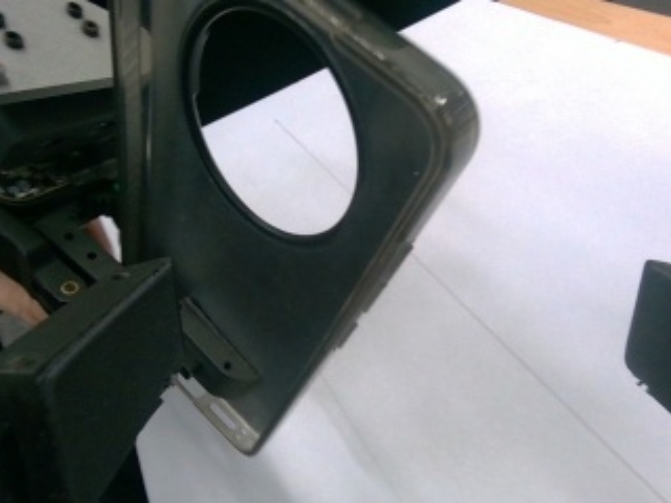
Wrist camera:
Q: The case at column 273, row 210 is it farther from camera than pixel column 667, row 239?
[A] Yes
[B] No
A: [A]
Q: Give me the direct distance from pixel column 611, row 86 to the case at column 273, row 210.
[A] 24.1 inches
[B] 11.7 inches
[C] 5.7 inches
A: [B]
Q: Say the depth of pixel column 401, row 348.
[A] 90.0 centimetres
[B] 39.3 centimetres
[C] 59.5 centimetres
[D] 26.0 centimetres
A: [D]
